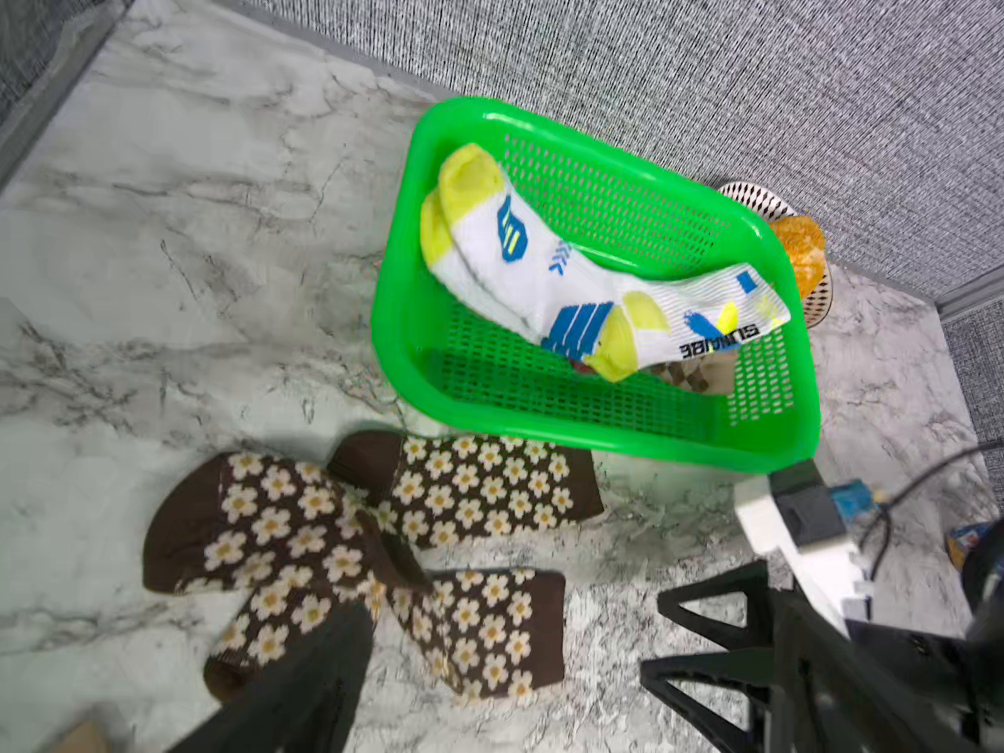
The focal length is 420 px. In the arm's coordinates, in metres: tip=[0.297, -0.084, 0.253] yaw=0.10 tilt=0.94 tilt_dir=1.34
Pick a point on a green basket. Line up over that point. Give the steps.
Green basket: pixel (400, 312)
Spot straight below the gripper: (431, 590)
Gap right in the image ≈ -0.046 m
Gap up in the image ≈ 0.149 m
Image right, in the arm's axes = (cos(yaw), sin(yaw)) = (cos(0.10), sin(0.10)) = (0.995, 0.100)
Image up, in the arm's axes = (-sin(yaw), cos(yaw)) = (-0.100, 0.995)
Move = gap right × image right + gap up × image up = -0.046 × (0.995, 0.100) + 0.149 × (-0.100, 0.995) = (-0.061, 0.144) m
Target = tip + move = (0.297, -0.084) + (-0.061, 0.144) = (0.236, 0.060) m
Distance to move = √((-0.061)² + 0.144²) = 0.156 m
Lined up to begin with (within 0.02 m)? 0.156 ≥ 0.02, so no
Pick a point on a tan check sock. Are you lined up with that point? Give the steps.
Tan check sock: pixel (693, 378)
Spot straight below the gripper: (431, 590)
Gap right in the image ≈ 0.242 m
Gap up in the image ≈ 0.186 m
Image right, in the arm's axes = (cos(yaw), sin(yaw)) = (cos(0.10), sin(0.10)) = (0.995, 0.100)
Image up, in the arm's axes = (-sin(yaw), cos(yaw)) = (-0.100, 0.995)
Move = gap right × image right + gap up × image up = 0.242 × (0.995, 0.100) + 0.186 × (-0.100, 0.995) = (0.222, 0.209) m
Target = tip + move = (0.297, -0.084) + (0.222, 0.209) = (0.519, 0.125) m
Distance to move = √(0.222² + 0.209²) = 0.305 m
Lined up (within 0.02 m)? 0.305 ≥ 0.02, so no
